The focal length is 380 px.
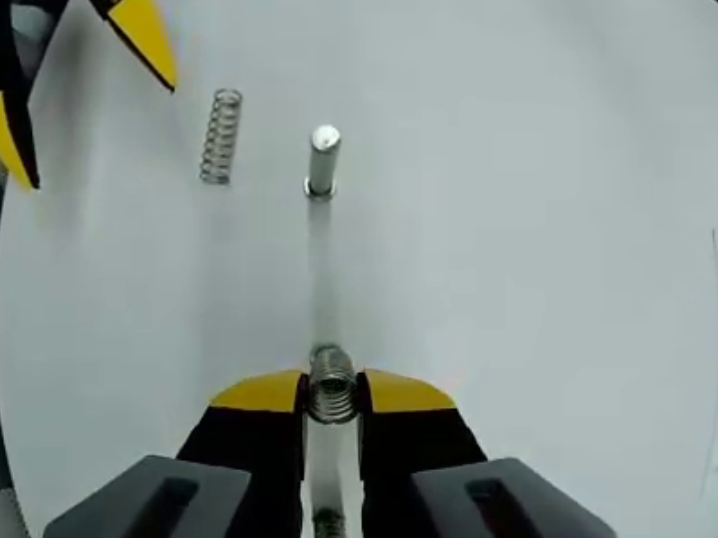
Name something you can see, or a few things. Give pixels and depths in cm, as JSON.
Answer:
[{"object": "spring", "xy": [333, 380], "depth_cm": 12.7}]

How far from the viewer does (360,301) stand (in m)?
0.19

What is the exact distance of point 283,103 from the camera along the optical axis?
0.20 meters

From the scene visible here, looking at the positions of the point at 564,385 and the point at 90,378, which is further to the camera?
the point at 564,385

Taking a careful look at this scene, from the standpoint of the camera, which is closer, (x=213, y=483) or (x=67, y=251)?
(x=213, y=483)

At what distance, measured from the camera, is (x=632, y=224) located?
224mm

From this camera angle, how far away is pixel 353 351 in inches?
7.31

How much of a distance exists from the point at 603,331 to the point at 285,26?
28.7 cm

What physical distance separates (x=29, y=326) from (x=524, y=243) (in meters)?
0.29

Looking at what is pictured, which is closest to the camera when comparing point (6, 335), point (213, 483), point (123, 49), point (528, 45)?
point (213, 483)

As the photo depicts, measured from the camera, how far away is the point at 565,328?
0.670 ft

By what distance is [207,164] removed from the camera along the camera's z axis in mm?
186

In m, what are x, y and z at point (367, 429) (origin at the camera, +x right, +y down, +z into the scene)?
(0.003, 0.038, 0.085)

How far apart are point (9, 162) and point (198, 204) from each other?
3.99 inches

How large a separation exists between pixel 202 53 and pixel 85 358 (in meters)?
0.20

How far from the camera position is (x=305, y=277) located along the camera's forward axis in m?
0.19

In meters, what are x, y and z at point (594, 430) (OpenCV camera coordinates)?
(0.154, 0.111, 0.198)

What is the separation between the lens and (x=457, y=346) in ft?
0.63
